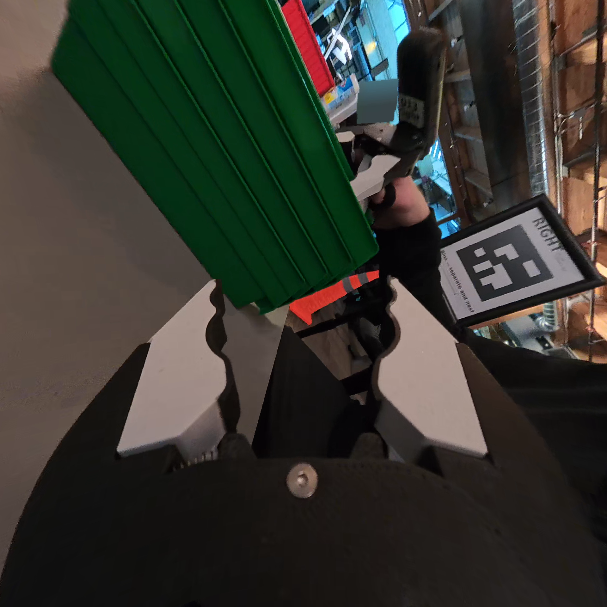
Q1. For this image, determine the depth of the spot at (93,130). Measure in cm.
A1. about 23.1 cm

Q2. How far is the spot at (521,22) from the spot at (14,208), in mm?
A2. about 4312 mm

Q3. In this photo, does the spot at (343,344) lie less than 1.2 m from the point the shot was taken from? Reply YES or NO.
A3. NO

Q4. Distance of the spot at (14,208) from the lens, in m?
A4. about 0.162 m

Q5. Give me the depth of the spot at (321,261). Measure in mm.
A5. about 255 mm

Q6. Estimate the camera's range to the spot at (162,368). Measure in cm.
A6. about 7.8 cm

